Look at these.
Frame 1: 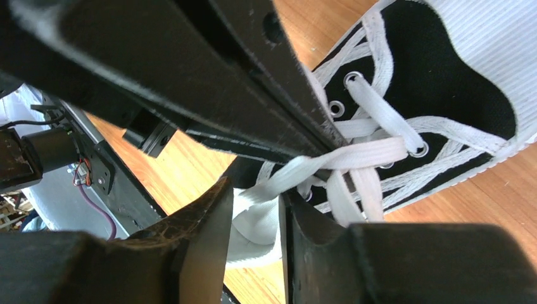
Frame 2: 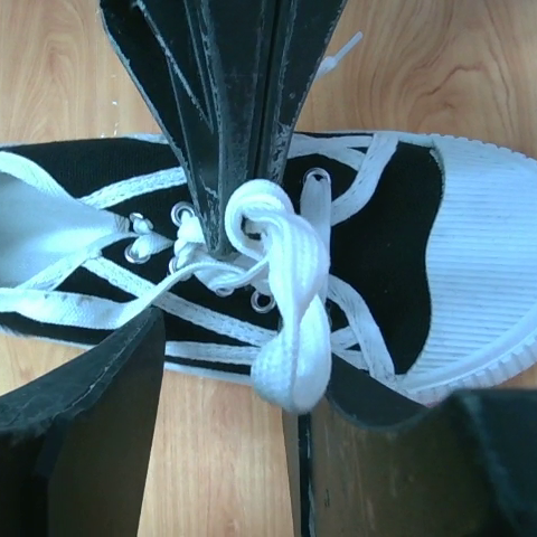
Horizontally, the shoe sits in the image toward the right.
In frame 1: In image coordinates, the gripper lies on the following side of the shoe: left.
